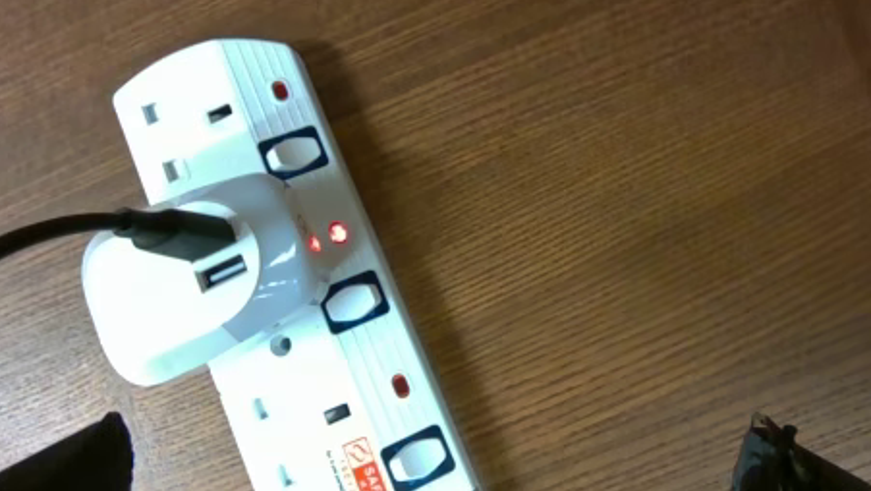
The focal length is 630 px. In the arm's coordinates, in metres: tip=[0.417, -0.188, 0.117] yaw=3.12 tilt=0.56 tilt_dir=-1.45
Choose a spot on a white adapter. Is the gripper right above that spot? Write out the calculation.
White adapter: at (282, 312)
Spot straight below the gripper: (466, 371)
Error right in the picture ~ -0.051 m
Error up in the picture ~ 0.020 m
Picture right, in the arm's axes = (cos(yaw), sin(yaw)) = (cos(3.12), sin(3.12)) = (-1.000, 0.022)
Picture up, in the arm's axes = (-sin(yaw), cos(yaw)) = (-0.022, -1.000)
Move = error right * picture right + error up * picture up = -0.051 * (-1.000, 0.022) + 0.020 * (-0.022, -1.000) = (0.051, -0.021) m
Target = tip + move = (0.417, -0.188) + (0.051, -0.021) = (0.468, -0.209) m
Length of the move = sqrt(0.051**2 + (-0.021)**2) = 0.055 m
Lined up (within 0.02 m)? 0.055 >= 0.02, so no
